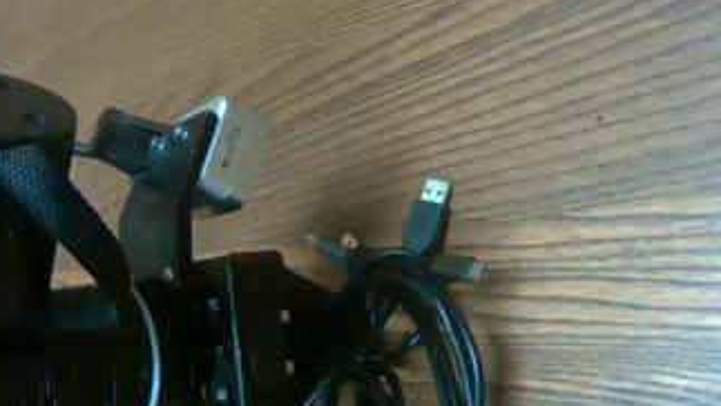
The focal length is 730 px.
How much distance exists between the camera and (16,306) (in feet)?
0.668

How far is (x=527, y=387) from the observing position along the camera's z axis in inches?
11.97

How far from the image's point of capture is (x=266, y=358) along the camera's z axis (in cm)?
25.6

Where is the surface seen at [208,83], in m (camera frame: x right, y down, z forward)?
(-0.104, -0.082, 0.498)

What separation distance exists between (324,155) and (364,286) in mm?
106

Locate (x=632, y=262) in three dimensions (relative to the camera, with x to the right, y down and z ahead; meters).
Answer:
(0.109, 0.024, 0.290)

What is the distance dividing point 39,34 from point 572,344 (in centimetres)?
59.6

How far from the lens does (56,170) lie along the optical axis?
0.195 metres

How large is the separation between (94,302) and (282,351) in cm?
6.7

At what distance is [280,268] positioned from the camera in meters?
0.272

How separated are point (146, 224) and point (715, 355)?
0.222m

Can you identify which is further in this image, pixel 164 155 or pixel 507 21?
pixel 507 21

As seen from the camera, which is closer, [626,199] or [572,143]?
[626,199]

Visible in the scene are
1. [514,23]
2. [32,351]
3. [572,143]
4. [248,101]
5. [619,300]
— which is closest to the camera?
[32,351]

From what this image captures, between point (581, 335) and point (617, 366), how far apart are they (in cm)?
1.9

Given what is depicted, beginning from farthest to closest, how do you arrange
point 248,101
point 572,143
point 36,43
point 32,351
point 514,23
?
point 36,43, point 248,101, point 514,23, point 572,143, point 32,351

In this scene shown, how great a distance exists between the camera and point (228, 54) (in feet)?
1.609

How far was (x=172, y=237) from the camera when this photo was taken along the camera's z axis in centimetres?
27.5

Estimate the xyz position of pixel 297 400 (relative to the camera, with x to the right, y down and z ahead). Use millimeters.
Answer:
(-25, 80, 293)

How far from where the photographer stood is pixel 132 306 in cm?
25.0

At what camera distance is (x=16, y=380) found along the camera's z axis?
22.0 centimetres

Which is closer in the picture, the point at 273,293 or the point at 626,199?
the point at 273,293
